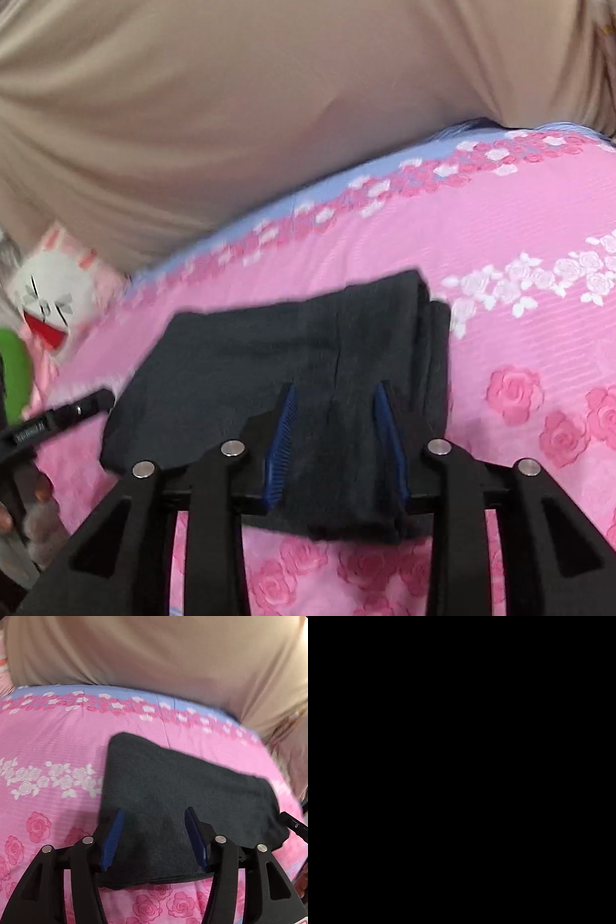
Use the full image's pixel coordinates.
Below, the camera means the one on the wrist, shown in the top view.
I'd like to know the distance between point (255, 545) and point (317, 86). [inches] Somewhere around 20.9 inches.
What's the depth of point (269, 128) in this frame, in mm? Approximately 429 millimetres.
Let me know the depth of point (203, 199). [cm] I'd estimate 57.5 centimetres.
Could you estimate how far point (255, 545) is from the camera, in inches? Estimated at 5.8 inches.
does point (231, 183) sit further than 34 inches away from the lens No
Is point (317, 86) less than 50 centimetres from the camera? Yes
